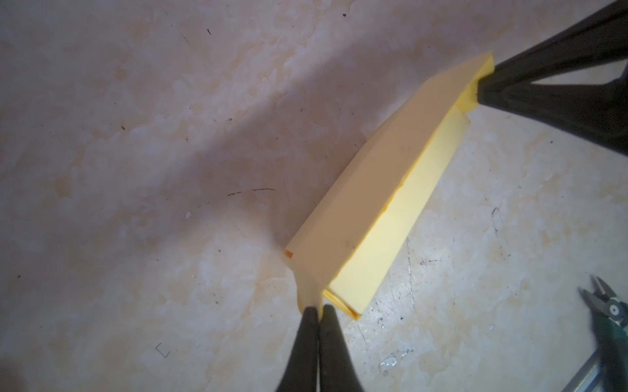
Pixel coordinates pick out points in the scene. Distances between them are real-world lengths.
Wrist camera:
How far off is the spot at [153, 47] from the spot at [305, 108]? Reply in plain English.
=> About 16.7 cm apart.
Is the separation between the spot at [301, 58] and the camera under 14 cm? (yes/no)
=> No.
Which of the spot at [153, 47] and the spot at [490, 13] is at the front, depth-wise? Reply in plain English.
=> Looks like the spot at [153, 47].
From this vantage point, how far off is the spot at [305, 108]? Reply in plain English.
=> Depth: 24.7 cm.
